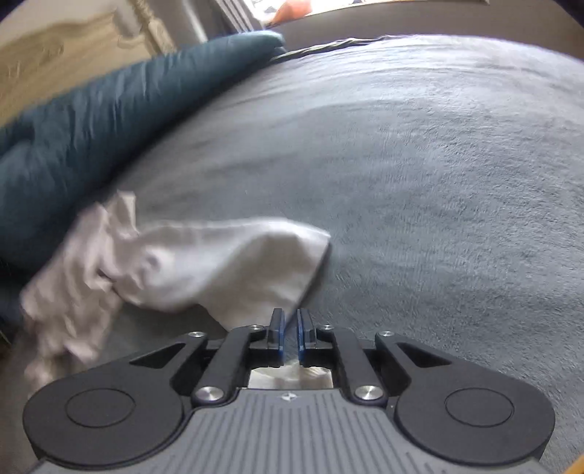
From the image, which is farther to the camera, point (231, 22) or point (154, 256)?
point (231, 22)

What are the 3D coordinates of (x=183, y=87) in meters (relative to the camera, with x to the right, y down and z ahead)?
(-0.297, -0.455, 0.625)

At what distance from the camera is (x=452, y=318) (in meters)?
0.132

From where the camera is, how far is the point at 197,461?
3.7 cm

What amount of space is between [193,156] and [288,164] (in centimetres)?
21.3

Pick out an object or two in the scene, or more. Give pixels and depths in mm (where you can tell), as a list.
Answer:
- crumpled cloth [190,263]
- pillow [110,120]: 518 mm

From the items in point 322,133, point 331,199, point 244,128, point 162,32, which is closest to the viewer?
point 331,199

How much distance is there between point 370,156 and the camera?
0.247 m

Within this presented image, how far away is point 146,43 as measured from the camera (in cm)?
95.2

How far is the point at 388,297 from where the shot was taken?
15.6cm

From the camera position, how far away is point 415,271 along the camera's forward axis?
15.9 cm

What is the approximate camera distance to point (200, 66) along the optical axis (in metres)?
0.644

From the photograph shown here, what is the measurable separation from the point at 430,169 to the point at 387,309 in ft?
0.439

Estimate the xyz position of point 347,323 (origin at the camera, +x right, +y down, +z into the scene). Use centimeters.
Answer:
(3.4, 4.3, 15.7)

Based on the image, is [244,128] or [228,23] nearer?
[244,128]

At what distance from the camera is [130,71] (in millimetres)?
600

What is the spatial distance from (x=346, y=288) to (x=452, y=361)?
0.108 m

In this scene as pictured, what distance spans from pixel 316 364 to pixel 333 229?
12.8 centimetres
